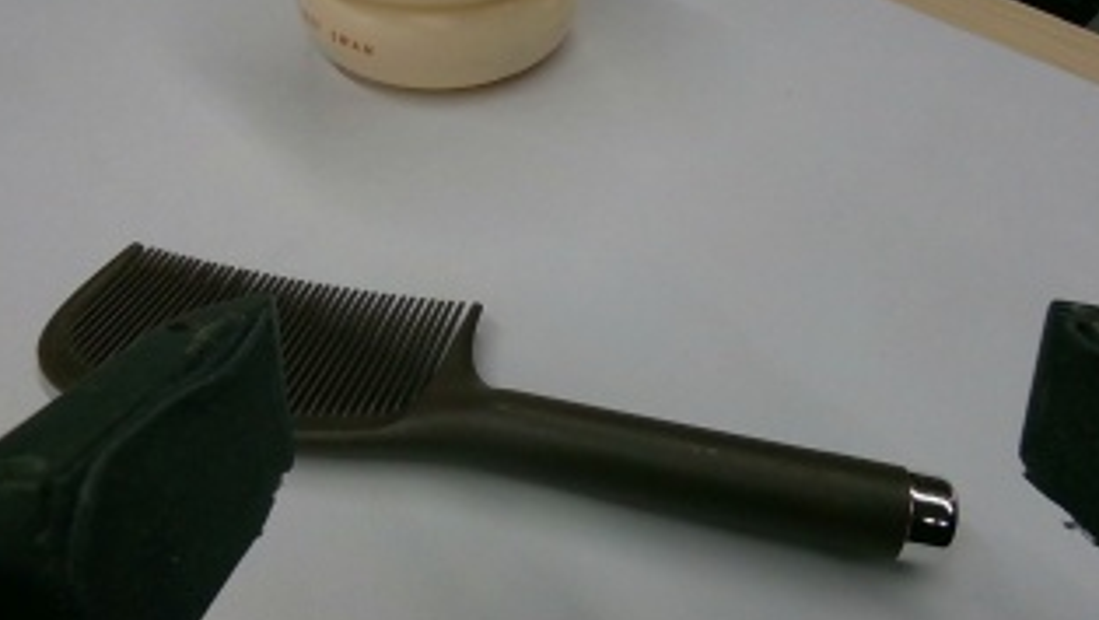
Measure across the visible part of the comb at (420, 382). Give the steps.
Actual span ~ 21.5 cm
Edges: (56, 311), (952, 486)
Apparent span = sqrt((952 - 56)**2 + (486 - 311)**2) = 913 px
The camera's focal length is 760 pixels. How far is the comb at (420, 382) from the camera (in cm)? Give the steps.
Depth = focal length * actual span / apparent span = 760 * 21.5 / 913 = 17.9 cm
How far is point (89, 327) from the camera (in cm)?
18.9
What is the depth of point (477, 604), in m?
0.151
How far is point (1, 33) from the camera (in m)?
0.288
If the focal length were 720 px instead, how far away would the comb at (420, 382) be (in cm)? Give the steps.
Depth = focal length * actual span / apparent span = 720 * 21.5 / 913 = 17.0 cm
